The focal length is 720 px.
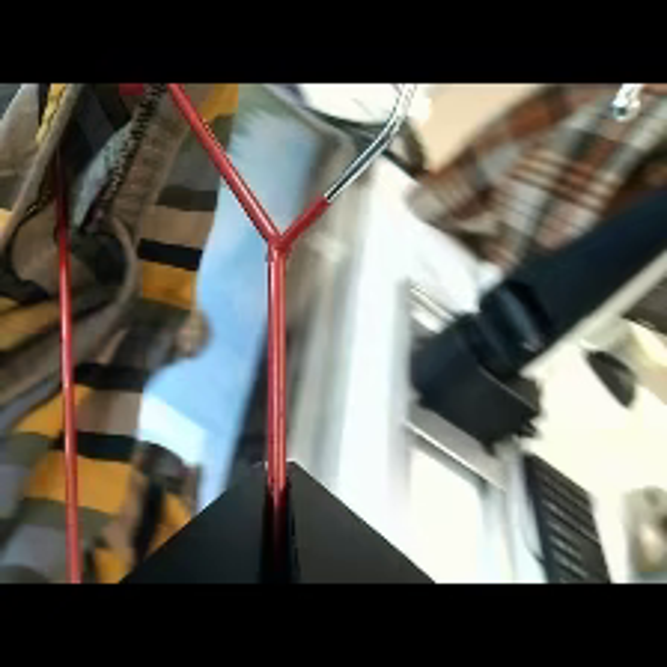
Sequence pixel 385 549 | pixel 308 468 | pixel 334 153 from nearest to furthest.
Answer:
pixel 385 549, pixel 308 468, pixel 334 153

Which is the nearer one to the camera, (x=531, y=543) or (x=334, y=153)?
(x=531, y=543)

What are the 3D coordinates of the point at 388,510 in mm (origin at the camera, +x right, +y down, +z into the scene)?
(70, 140, 613)

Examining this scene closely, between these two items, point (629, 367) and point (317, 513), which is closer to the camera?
point (317, 513)

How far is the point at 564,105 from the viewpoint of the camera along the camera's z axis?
100.9 centimetres

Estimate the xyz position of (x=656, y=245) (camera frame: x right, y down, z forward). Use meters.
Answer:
(0.248, -0.072, 0.507)

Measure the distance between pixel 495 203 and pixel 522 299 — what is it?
40.2cm

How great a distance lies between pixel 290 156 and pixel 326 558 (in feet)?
3.204

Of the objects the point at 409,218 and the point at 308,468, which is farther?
the point at 409,218

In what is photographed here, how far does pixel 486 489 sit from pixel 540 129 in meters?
0.564

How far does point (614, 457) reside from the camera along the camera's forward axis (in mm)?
1019

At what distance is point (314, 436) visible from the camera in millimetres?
627

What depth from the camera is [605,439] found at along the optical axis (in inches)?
40.85

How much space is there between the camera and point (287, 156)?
1.021 meters

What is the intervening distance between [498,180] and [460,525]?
0.611 meters

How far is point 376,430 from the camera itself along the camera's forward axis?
68.1 centimetres

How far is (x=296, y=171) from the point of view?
3.325ft

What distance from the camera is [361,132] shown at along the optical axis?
1185mm

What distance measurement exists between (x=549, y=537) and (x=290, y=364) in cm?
31.6

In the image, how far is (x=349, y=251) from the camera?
0.925 meters

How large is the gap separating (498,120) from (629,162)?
278mm

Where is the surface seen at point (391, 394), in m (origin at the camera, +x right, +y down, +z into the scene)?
(0.087, 0.049, 0.742)

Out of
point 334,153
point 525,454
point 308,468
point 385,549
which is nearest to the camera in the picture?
point 385,549
